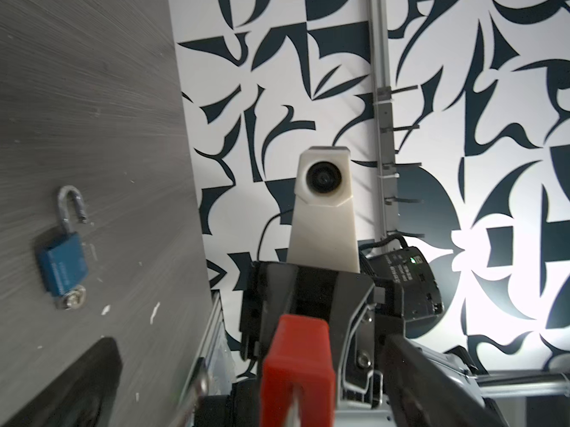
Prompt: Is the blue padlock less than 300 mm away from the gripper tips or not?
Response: yep

